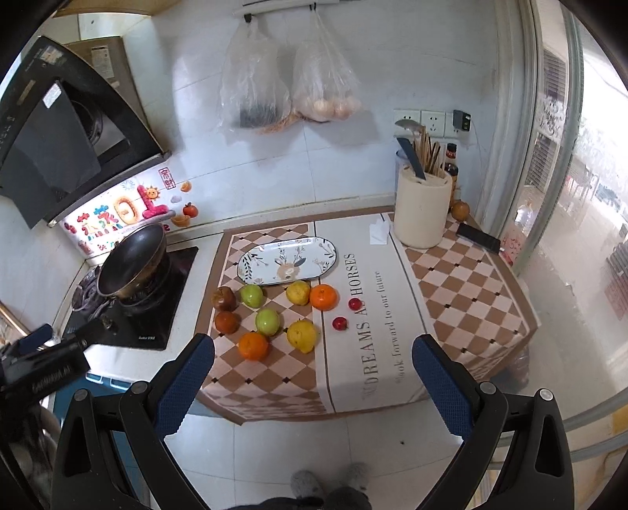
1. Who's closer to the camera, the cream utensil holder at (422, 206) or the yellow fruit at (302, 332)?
yellow fruit
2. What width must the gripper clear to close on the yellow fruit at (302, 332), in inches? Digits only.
2.5
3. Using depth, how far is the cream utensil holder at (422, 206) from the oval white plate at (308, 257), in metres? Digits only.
0.340
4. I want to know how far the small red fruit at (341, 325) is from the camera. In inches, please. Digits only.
20.2
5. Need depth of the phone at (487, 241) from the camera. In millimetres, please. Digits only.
621
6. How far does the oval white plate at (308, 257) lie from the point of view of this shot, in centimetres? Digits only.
68.6
